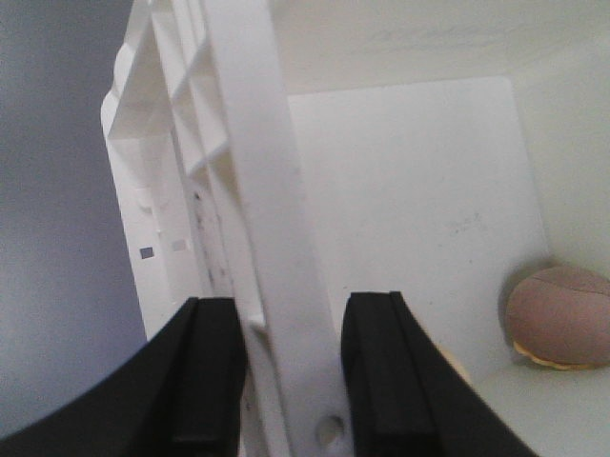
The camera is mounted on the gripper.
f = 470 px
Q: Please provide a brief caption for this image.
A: Gripper at the rim of a white bin
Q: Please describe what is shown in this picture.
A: Two black gripper fingers are positioned at the rim of a white container, which holds a rounded pinkish-brown object, beside a plain bluish-grey surface.
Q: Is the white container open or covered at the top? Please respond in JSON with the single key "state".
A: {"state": "open"}
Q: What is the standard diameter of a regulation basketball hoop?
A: 18 inches (about 46 cm)
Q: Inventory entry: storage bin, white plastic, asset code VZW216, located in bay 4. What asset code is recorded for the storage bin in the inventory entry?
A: VZW216
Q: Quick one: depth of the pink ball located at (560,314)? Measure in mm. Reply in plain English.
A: The camera's distance to the pink ball located at (560,314) comes out to 363 mm.
